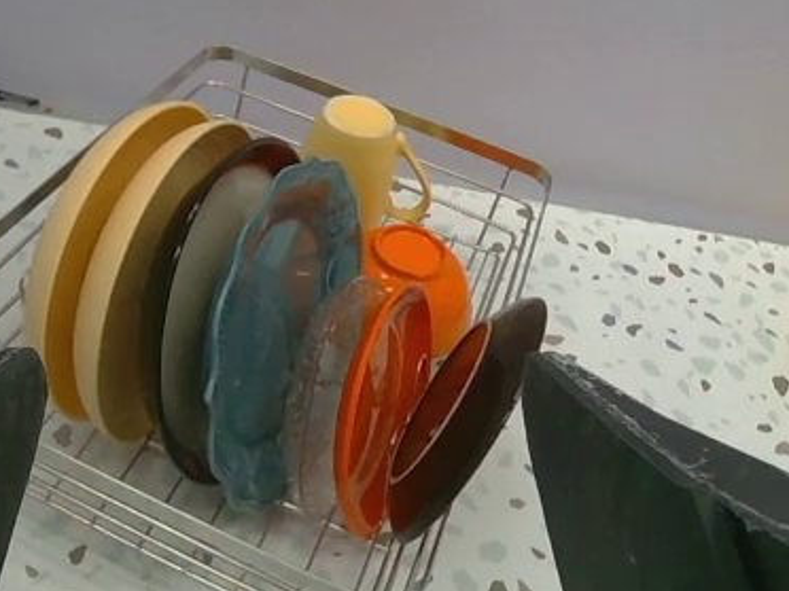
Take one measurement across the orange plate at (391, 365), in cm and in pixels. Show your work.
Real size ≈ 13.6 cm
Edges: (345, 515), (415, 286)
Size in pixels = √((415 − 345)² + (515 − 286)²) = 239 px
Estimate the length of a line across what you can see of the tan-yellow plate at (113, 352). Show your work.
Real size ≈ 16.0 cm
Edges: (94, 421), (193, 128)
Size in pixels = √((193 − 94)² + (421 − 128)²) = 309 px
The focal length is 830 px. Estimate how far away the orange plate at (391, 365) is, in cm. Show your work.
Distance from the camera = focal length × real size / size in pixels = 830 × 13.6 / 239 = 47.2 cm
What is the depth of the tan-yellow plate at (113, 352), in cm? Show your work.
Distance from the camera = focal length × real size / size in pixels = 830 × 16.0 / 309 = 43.0 cm
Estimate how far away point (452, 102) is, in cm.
78.0
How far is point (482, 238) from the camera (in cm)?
74.8
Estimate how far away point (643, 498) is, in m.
0.10
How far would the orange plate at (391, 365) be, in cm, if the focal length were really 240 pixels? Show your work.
Distance from the camera = focal length × real size / size in pixels = 240 × 13.6 / 239 = 13.7 cm
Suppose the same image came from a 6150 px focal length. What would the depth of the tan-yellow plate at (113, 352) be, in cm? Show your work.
Distance from the camera = focal length × real size / size in pixels = 6150 × 16.0 / 309 = 318.4 cm
